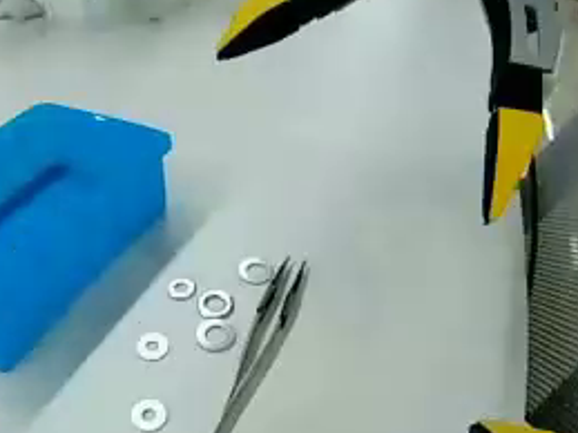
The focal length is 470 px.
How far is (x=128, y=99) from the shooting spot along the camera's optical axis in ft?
1.384

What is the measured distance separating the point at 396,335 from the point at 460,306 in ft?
0.158

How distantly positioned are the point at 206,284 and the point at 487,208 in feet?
0.502

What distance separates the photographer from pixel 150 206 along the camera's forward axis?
0.914 feet

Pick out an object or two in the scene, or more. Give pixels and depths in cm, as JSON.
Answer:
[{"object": "container", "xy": [23, 228], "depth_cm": 27.0}]

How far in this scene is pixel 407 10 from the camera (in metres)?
0.763

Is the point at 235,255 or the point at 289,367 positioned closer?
the point at 289,367

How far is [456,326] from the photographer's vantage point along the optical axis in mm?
245

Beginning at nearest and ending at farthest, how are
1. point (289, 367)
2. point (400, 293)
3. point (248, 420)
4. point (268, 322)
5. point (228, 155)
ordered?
point (248, 420)
point (289, 367)
point (268, 322)
point (400, 293)
point (228, 155)

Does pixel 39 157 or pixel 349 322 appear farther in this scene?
pixel 39 157

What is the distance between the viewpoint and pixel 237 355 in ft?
0.726

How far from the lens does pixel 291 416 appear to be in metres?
0.199

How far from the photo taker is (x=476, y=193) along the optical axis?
34.6 cm

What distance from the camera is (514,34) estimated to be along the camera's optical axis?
18.0cm

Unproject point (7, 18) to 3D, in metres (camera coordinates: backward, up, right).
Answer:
(-0.662, 0.352, -0.478)

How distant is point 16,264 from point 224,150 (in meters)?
0.207

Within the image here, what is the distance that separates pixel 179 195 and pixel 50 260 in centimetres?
12.3

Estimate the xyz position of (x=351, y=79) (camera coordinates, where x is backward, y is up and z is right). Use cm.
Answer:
(-48.7, 14.6, 6.9)
